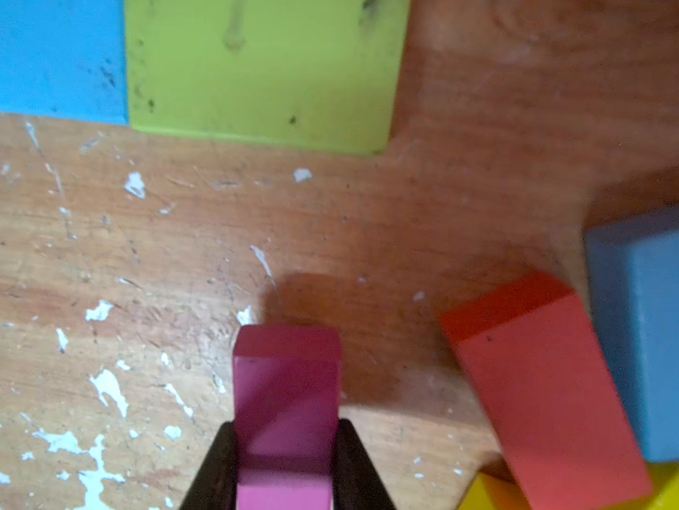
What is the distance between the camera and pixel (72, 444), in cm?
11.2 centimetres
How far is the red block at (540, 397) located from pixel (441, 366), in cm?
2.4 centimetres
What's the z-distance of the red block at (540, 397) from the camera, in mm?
91 millimetres
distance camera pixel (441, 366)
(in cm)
10.5 centimetres
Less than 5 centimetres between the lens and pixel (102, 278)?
no
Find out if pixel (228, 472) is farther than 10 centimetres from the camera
no
